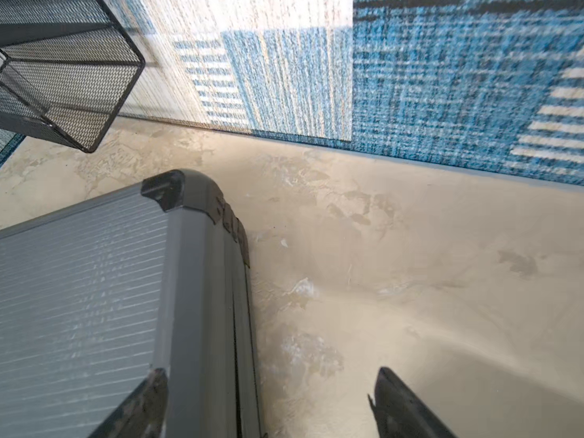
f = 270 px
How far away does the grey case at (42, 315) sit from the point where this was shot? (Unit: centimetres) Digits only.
18.1
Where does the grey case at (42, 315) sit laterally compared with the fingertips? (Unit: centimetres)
left 15.6
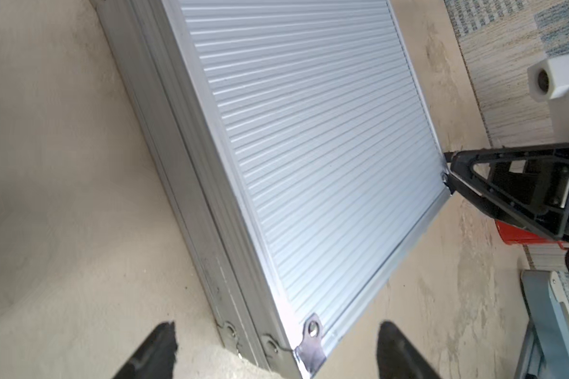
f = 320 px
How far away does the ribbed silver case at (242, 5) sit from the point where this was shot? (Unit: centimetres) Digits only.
15.8
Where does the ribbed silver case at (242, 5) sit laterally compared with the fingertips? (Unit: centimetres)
left 1.8
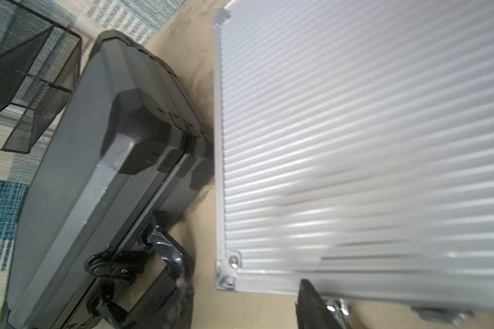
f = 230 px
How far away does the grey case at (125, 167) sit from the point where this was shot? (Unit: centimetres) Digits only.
18.4
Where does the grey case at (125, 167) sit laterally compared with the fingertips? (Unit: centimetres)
left 9.7
